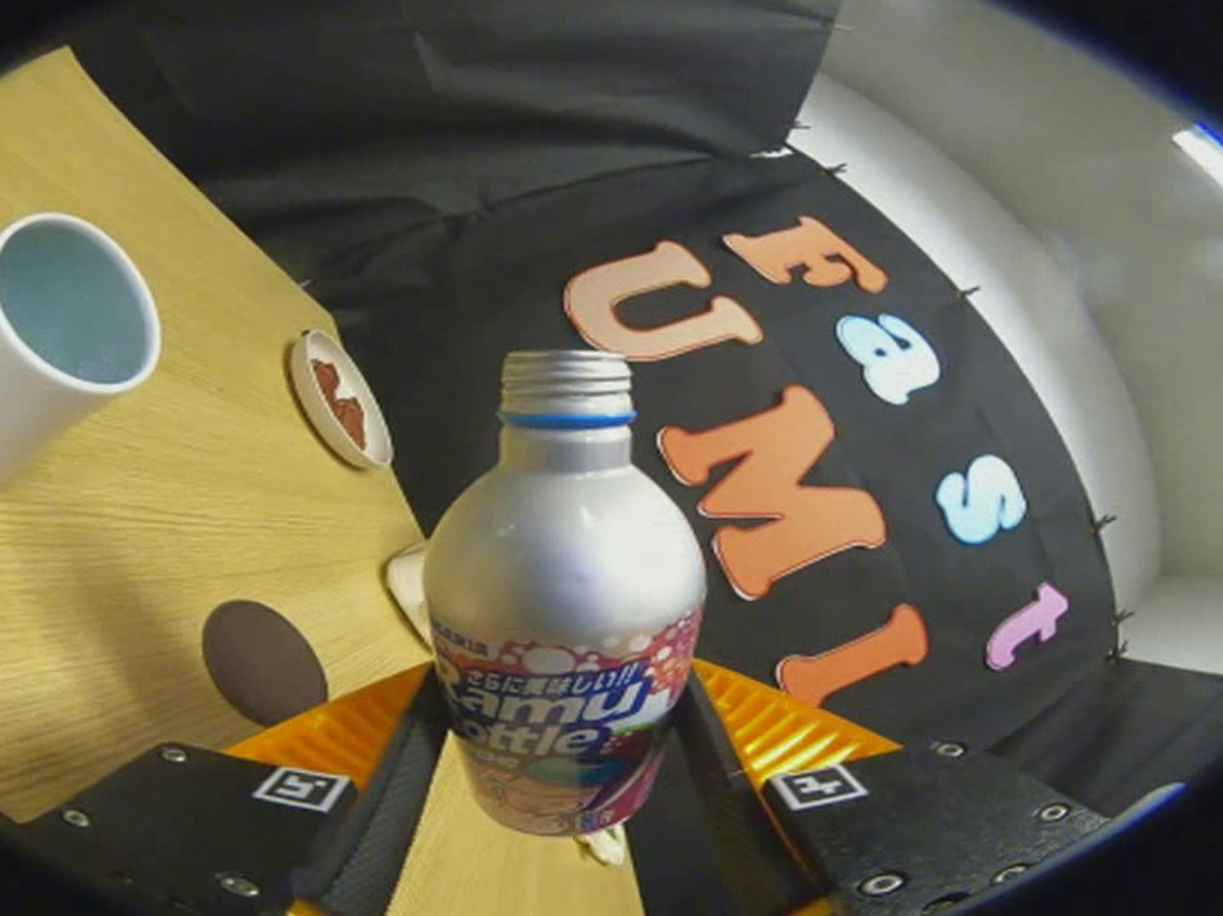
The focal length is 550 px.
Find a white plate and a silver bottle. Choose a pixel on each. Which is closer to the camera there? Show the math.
White plate: at (304, 357), depth ≈ 45.6 cm
Silver bottle: at (566, 559), depth ≈ 10.0 cm
Comparison: 10.0 < 45.6
Closer: silver bottle
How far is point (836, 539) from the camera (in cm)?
73.9
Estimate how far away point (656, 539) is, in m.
0.107
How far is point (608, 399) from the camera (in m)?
0.106
